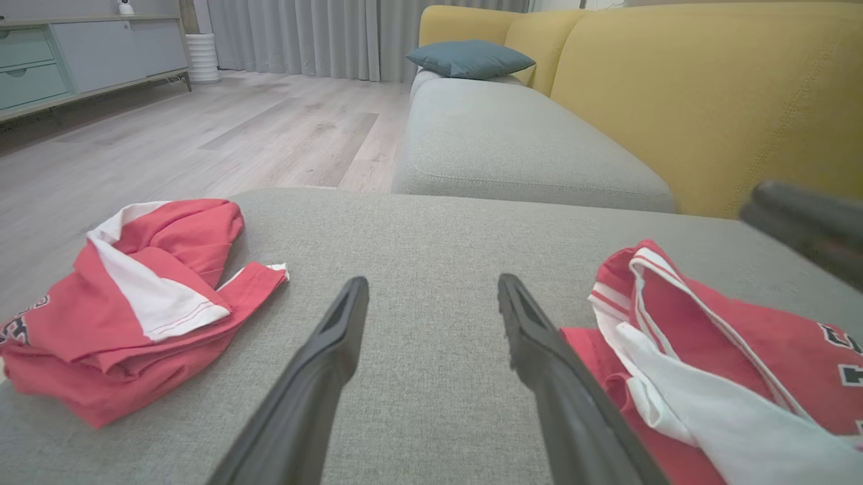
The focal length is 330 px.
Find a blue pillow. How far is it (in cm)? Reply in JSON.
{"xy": [468, 58], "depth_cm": 151.7}
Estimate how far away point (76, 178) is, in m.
1.185
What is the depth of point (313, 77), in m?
3.349
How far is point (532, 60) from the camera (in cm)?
160.6
